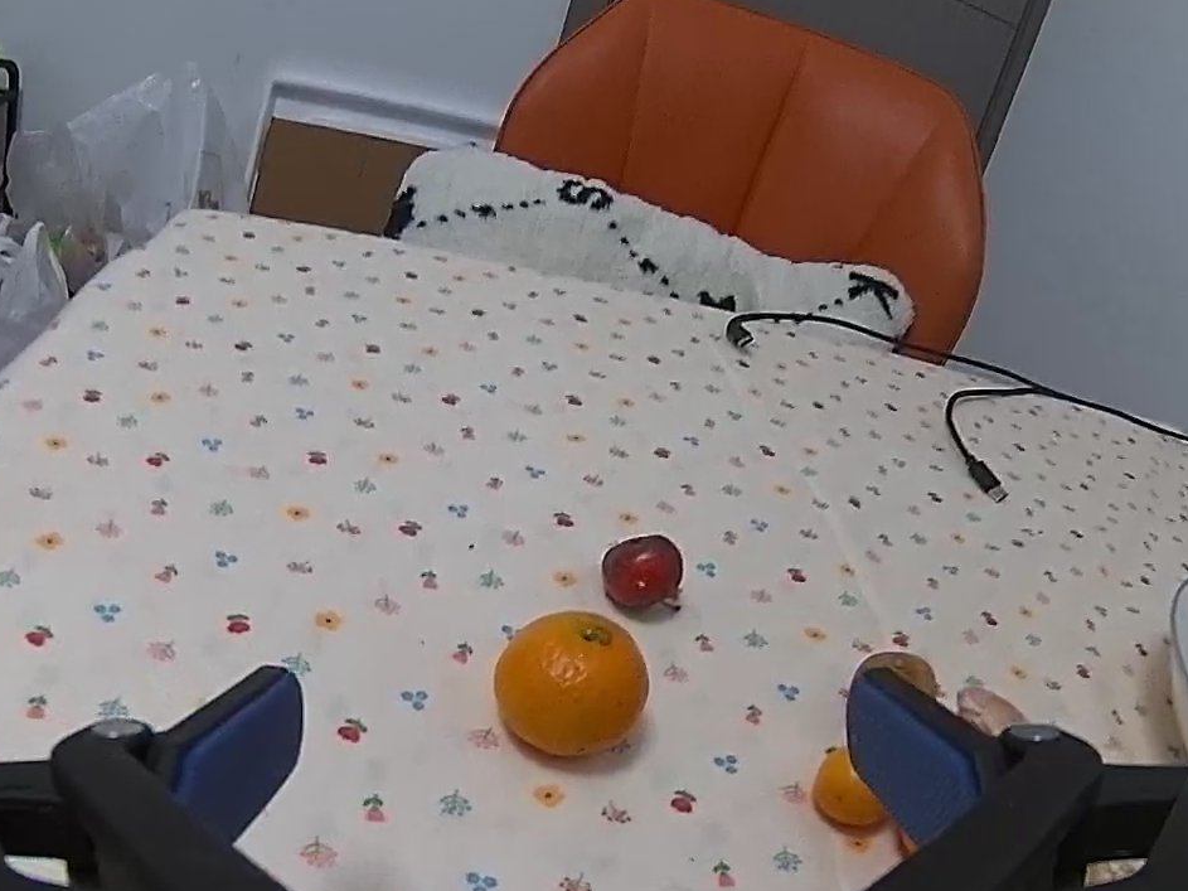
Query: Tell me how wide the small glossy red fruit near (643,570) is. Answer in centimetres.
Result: ~2.6 cm
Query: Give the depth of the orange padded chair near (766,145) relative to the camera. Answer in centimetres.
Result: ~90.6 cm
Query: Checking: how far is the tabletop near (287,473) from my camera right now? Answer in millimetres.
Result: ~311 mm
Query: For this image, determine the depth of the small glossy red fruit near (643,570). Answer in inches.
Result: ~11.5 in
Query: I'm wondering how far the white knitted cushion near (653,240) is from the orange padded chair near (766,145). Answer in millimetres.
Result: ~193 mm
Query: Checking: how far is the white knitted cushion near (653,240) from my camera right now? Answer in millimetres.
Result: ~824 mm
